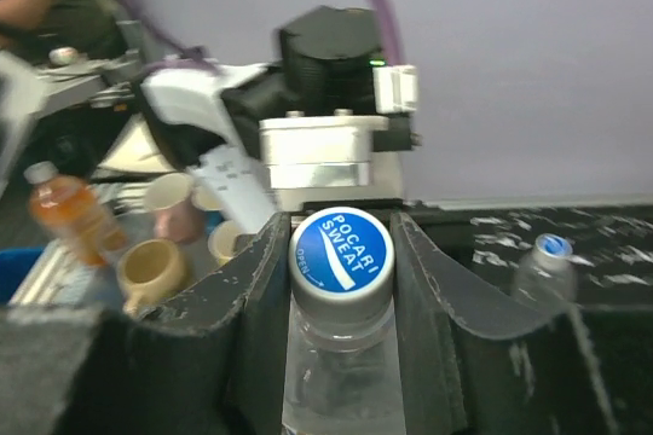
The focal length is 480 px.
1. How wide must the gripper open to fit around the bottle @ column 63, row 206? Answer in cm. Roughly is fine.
Measured across, the bottle @ column 63, row 206 comes to 9 cm.
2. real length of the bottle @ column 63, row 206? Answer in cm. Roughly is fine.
The actual length of the bottle @ column 63, row 206 is close to 18 cm.
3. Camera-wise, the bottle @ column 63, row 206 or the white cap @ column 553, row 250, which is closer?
Of the bottle @ column 63, row 206 and the white cap @ column 553, row 250, the shallower in depth is the white cap.
